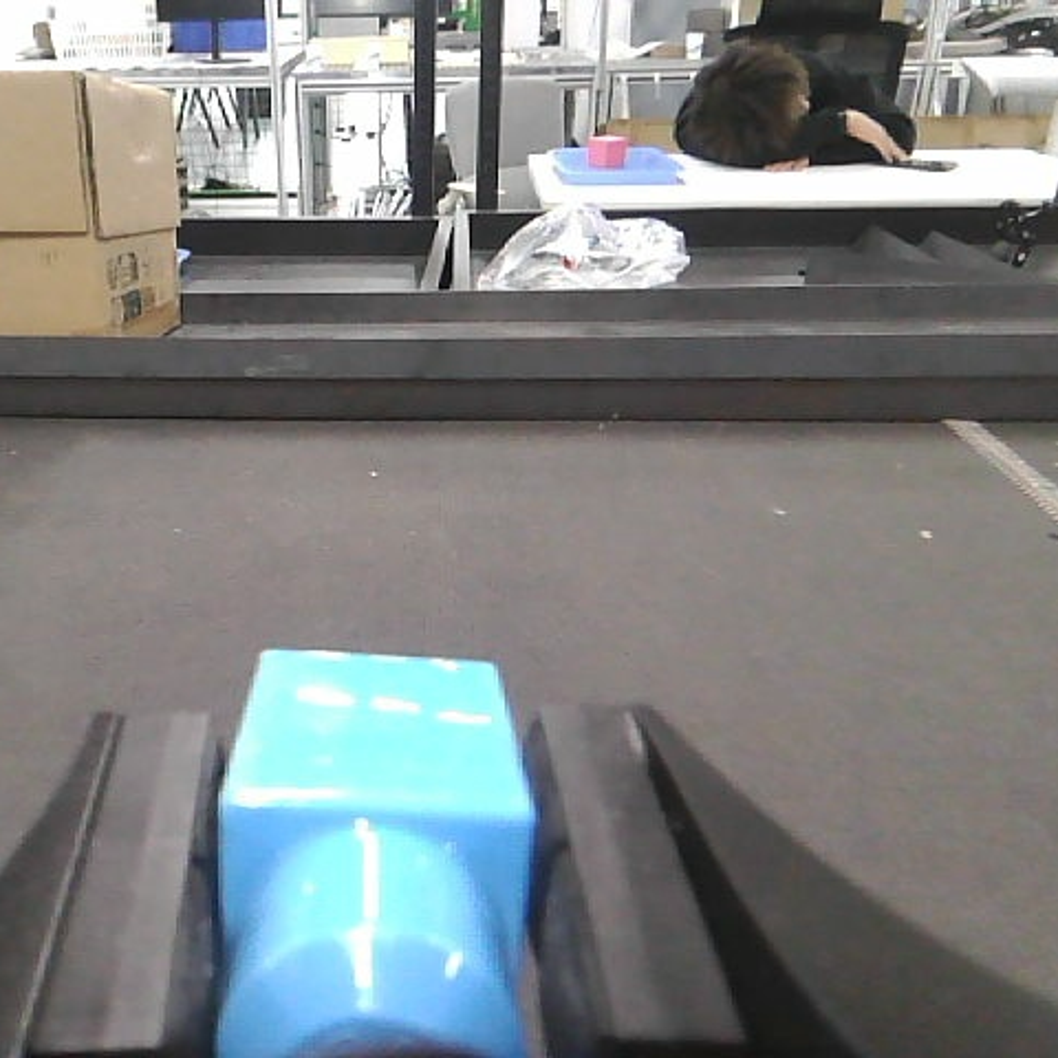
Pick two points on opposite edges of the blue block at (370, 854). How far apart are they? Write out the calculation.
Physical size ~ 2.7 cm
Endpoints: (216, 853), (534, 856)
Size in pixels = sqrt((534 - 216)**2 + (856 - 853)**2) = 318 px
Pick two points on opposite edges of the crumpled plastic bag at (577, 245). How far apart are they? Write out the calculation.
Physical size ~ 25.0 cm
Endpoints: (505, 245), (686, 245)
Size in pixels = 686 - 505 = 181 px
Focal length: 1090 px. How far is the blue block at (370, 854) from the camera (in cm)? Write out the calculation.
Depth = focal length * physical size / size in pixels = 1090 * 2.7 / 318 = 9.3 cm
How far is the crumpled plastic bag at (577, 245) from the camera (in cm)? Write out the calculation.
Depth = focal length * physical size / size in pixels = 1090 * 25.0 / 181 = 150.6 cm
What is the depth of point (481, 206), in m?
1.802
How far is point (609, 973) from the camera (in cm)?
10.3
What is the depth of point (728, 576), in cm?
70.7
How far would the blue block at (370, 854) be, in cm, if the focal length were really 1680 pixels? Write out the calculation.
Depth = focal length * physical size / size in pixels = 1680 * 2.7 / 318 = 14.3 cm
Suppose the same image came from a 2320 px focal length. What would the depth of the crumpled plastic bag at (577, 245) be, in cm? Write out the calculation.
Depth = focal length * physical size / size in pixels = 2320 * 25.0 / 181 = 320.4 cm
